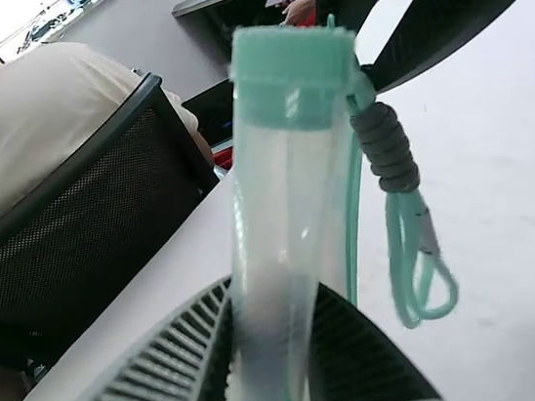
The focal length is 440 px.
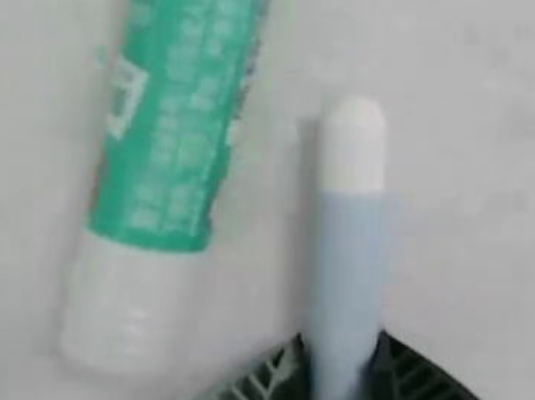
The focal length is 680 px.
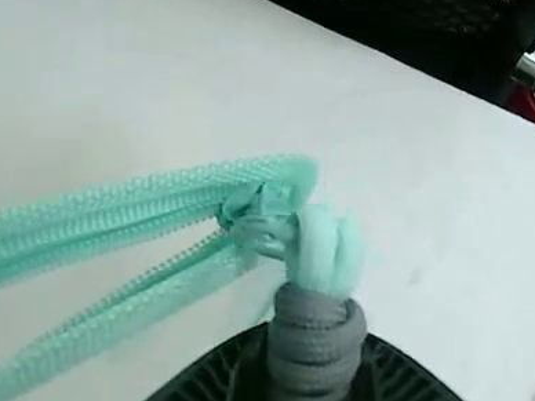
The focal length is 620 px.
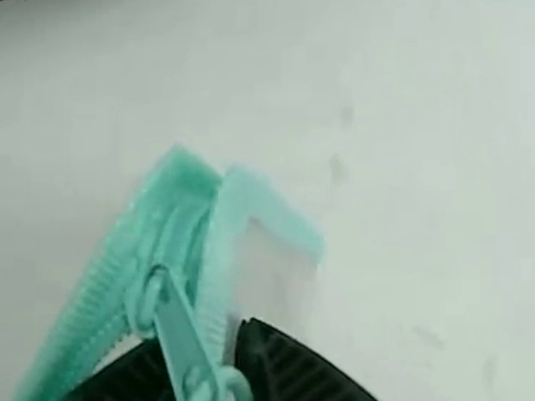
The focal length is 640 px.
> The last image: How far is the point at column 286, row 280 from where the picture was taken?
Roughly 34.1 cm from the viewpoint.
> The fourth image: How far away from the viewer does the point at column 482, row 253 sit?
33.0 cm, roughly.
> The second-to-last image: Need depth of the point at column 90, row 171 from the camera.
The camera is 37.5 cm from the point at column 90, row 171.
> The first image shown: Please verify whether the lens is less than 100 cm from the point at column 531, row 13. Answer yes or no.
Yes.
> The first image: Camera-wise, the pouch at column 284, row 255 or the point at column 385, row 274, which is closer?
The pouch at column 284, row 255 is closest.
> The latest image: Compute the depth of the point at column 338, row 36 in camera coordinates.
Maybe 39.0 cm.
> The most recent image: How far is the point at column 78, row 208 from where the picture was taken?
That's 37.5 cm.
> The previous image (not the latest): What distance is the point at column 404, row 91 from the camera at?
Depth: 44.0 cm.
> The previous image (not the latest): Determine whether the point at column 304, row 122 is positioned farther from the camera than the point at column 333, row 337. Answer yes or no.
Yes.
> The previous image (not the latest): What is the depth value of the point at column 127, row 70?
Estimated at 41.4 cm.
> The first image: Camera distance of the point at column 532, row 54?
46.4 cm or so.
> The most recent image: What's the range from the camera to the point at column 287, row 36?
The depth is 39.5 cm.
